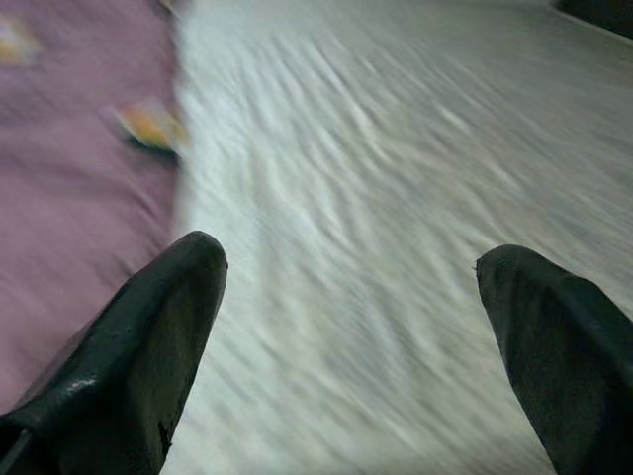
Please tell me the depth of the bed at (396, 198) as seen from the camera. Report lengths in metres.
The bed at (396, 198) sits about 0.375 meters away.
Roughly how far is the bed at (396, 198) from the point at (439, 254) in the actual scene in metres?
Approximately 0.075 meters.
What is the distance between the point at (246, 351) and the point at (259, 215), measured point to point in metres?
Roughly 0.129 meters.
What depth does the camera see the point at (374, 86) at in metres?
It's about 0.569 meters away.
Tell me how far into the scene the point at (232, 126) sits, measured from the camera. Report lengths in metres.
The point at (232, 126) sits about 0.436 meters away.
